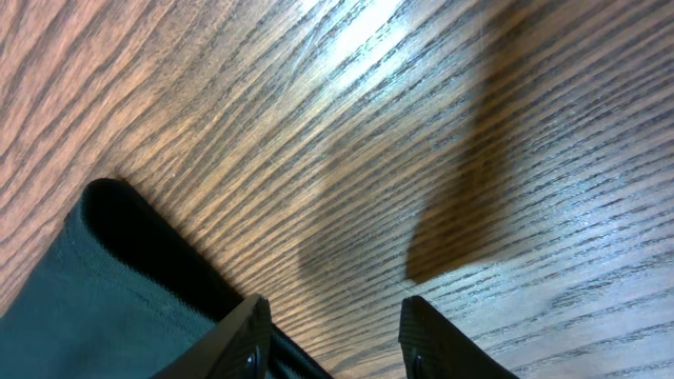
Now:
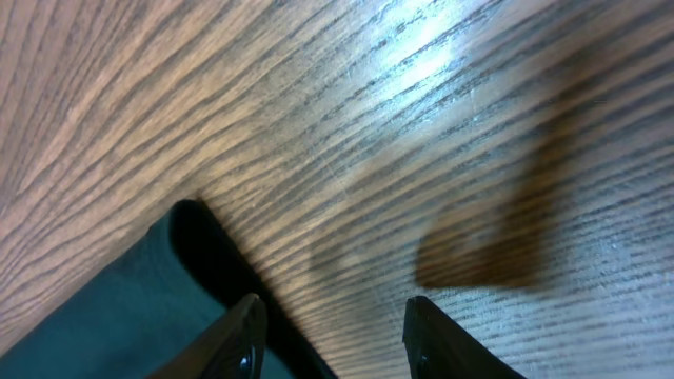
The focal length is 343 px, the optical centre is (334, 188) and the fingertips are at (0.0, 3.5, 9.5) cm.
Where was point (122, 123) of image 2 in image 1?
[20, 106]
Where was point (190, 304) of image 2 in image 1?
[126, 287]
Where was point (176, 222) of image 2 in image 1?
[90, 202]
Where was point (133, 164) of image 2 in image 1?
[43, 150]
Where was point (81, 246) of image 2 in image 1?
[13, 249]
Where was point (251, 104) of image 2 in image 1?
[147, 65]
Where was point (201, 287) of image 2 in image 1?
[130, 267]
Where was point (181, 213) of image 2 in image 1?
[96, 192]
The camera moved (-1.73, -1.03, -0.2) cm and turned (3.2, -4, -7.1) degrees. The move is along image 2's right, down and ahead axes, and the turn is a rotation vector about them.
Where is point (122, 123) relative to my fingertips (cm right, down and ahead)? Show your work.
In image 1: (20, 106)
Lens distortion: small
Without the rotation = (20, 106) rotated by (-3.2, 4, 7.1) degrees = (76, 96)
Disparity in x = 76 − 122 = -46 px
Pixels from centre = 76 − 334 = -258 px
Depth = (focal length × move right − pixels from centre × move ahead) ÷ disparity = (343 × (-1.73) − (-258) × (-0.2)) ÷ (-46) = (-593.39 − 51.6) ÷ (-46) = -644.99 ÷ (-46) = 14.0 cm
Right of the camera = (x − centre x) × depth ÷ focal length = (122 − 334) × 14.0 ÷ 343 = -8.7 cm
Down from the camera = (y − centre y) × depth ÷ focal length = (123 − 188) × 14.0 ÷ 343 = -2.7 cm
Offset = (right, down, depth) − fingertips = (-8.7, -2.7, 14.0) − (0.0, 3.5, 9.5) = (-8.7, -6.2, 4.5) cm
Between the fingers? no
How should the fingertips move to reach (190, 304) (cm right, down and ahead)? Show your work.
In image 1: (126, 287)
Lens distortion: small
Without the rotation = (126, 287) rotated by (-3.2, 4, 7.1) degrees = (143, 279)
Disparity in x = 143 − 190 = -47 px
Pixels from centre = 143 − 334 = -191 px
Depth = (focal length × move right − pixels from centre × move ahead) ÷ disparity = (343 × (-1.73) − (-191) × (-0.2)) ÷ (-47) = (-593.39 − 38.2) ÷ (-47) = -631.59 ÷ (-47) = 13.4 cm
Right of the camera = (x − centre x) × depth ÷ focal length = (190 − 334) × 13.4 ÷ 343 = -5.6 cm
Down from the camera = (y − centre y) × depth ÷ focal length = (304 − 188) × 13.4 ÷ 343 = 4.5 cm
Offset = (right, down, depth) − fingertips = (-5.6, 4.5, 13.4) − (0.0, 3.5, 9.5) = (-5.6, 1.0, 3.9) cm
Between the fingers? no
